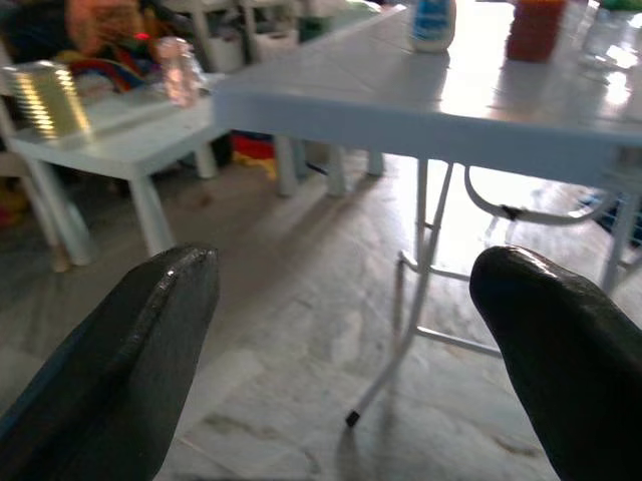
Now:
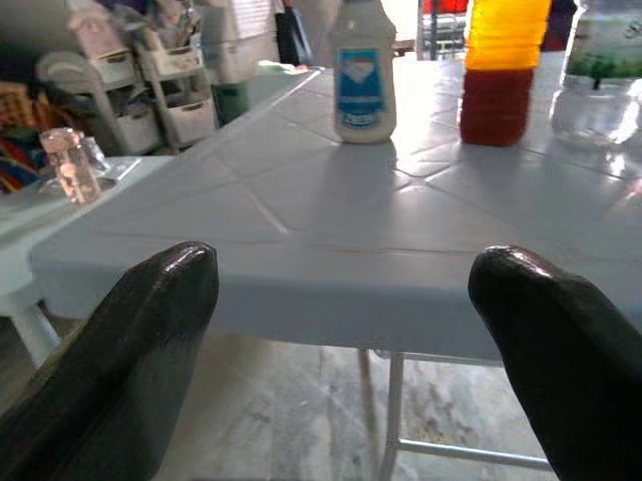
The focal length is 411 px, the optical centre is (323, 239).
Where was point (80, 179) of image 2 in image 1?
[183, 85]
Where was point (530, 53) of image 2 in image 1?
out of view
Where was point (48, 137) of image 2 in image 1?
[162, 44]
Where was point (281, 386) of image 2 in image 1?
[325, 285]
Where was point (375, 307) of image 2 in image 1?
[417, 123]
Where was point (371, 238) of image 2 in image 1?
[422, 95]
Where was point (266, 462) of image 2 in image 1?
[306, 335]
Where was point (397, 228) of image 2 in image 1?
[440, 93]
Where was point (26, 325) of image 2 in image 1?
[140, 190]
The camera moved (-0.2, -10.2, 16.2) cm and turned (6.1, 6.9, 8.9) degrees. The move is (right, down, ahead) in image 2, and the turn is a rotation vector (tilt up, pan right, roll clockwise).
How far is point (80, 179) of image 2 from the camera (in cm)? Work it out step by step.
Same point in image 1: (183, 85)
Lens distortion: small
Without the rotation = (183, 85) rotated by (-6.1, -6.9, -8.9) degrees = (111, 154)
Disparity in x = 111 − 80 = 31 px
Pixels from centre = 111 − 323 = -212 px
Depth = (focal length × move right − pixels from centre × move ahead) / disparity = (411 × (-0.2) − (-212) × 16.2) / 31 = (-82.2 − (-3434.4)) / 31 = 3352.2 / 31 = 108.1 cm
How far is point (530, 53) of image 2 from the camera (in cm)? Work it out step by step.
Same point in image 1: out of view, so can't triangulate
Depth ≈ 32.4 cm
